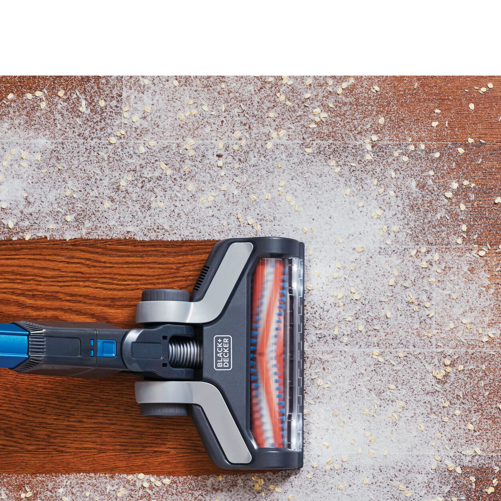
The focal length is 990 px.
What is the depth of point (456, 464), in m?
1.114
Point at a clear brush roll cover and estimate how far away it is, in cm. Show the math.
Location: (277, 352)
Endpoints: (277, 258), (277, 448)
Apparent size = 448 - 258 = 190 px
Physical size ~ 20.5 cm
Distance from the camera = focal length * physical size / apparent size = 990 * 20.5 / 190 = 106.8 cm
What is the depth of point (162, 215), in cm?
110.6
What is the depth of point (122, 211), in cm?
110.6
